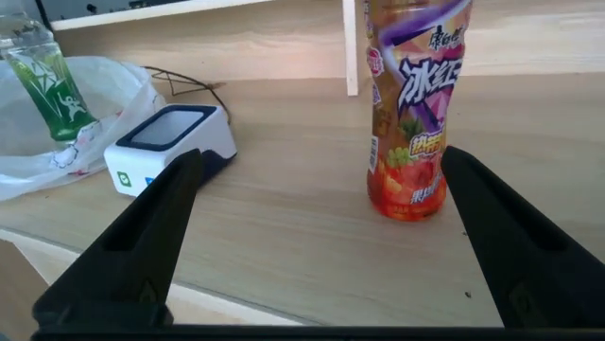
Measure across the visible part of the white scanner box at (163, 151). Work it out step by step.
Real size ≈ 13.4 cm
Edge pixels: (109, 169), (229, 130)
Size in the image = √((229 - 109)² + (169 - 130)²) = 126 px
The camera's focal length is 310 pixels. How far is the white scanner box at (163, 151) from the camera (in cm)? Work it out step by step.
Distance from the camera = focal length × real size / size in the image = 310 × 13.4 / 126 = 33.0 cm
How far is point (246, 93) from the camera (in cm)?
62.0
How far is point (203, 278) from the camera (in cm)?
22.8
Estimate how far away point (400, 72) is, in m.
0.191
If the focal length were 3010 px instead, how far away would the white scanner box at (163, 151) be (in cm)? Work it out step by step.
Distance from the camera = focal length × real size / size in the image = 3010 × 13.4 / 126 = 320.1 cm
